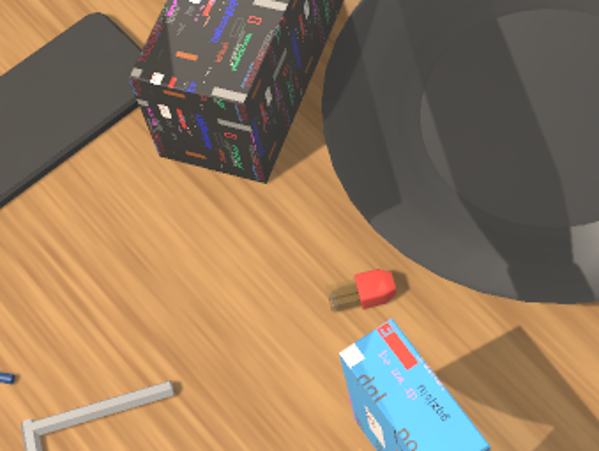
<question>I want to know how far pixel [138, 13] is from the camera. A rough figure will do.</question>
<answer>77 cm.</answer>
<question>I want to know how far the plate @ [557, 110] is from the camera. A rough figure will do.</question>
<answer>70 cm.</answer>
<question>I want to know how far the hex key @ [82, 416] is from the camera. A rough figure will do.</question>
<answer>65 cm.</answer>
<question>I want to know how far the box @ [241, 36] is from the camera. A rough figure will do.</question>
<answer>66 cm.</answer>
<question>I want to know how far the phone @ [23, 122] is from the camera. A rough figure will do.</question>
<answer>73 cm.</answer>
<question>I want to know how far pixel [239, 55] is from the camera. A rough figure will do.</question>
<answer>65 cm.</answer>
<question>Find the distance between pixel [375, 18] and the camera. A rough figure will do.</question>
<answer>72 cm.</answer>
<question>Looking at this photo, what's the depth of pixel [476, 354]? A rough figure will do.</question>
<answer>64 cm.</answer>
